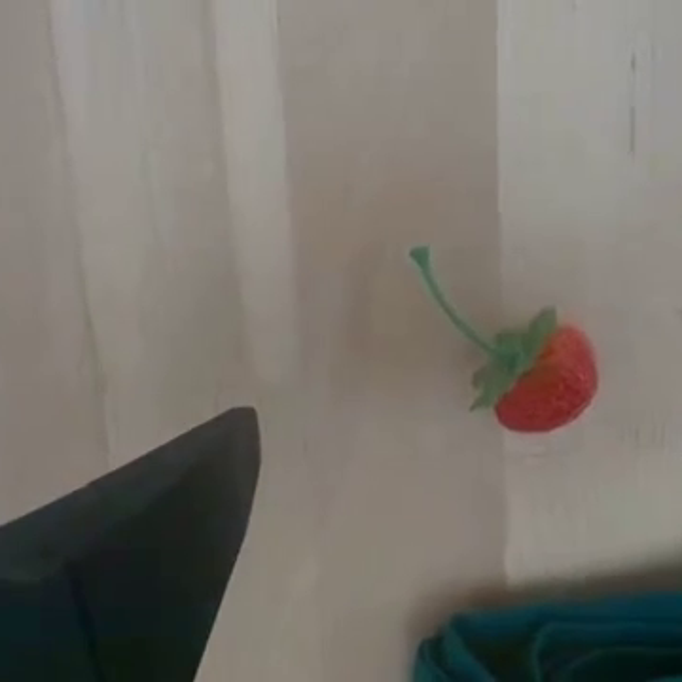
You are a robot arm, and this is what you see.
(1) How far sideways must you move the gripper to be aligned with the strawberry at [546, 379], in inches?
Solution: Right: 0.8 inches.
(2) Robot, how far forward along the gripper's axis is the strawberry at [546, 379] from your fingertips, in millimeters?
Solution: Approx. 28 millimeters.
